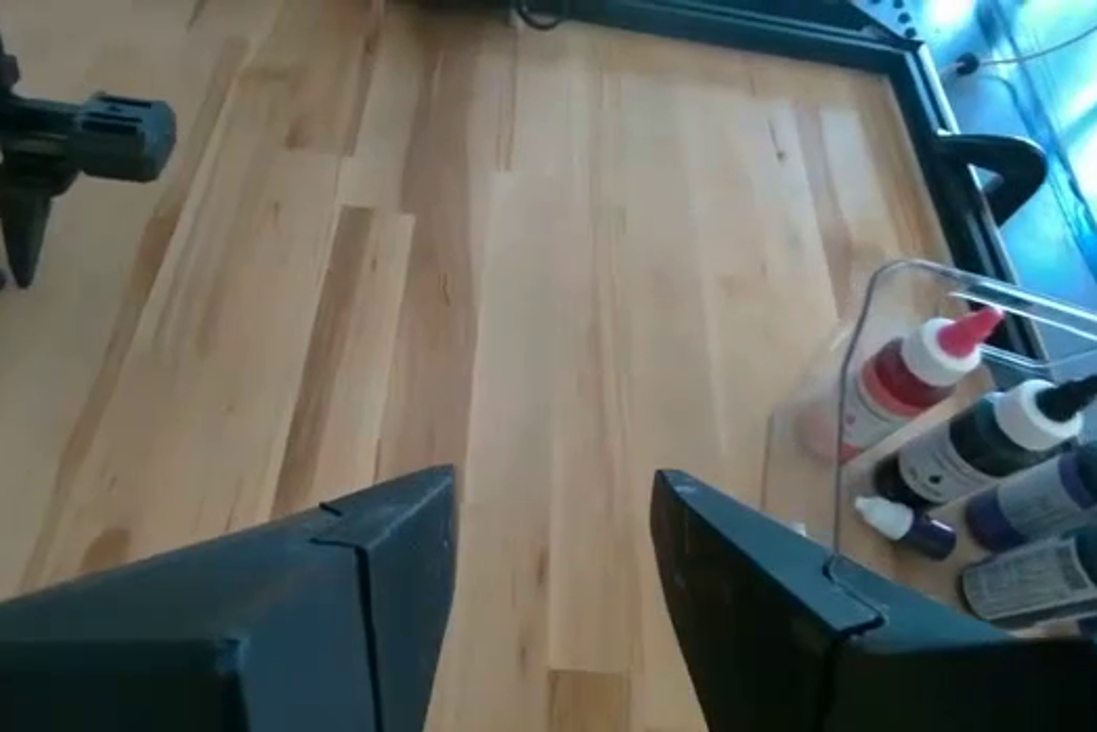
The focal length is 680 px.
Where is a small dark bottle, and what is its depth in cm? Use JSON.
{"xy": [1005, 433], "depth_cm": 28.6}
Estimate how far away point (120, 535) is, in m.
0.299
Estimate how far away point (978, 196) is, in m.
0.474
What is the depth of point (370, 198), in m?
0.412
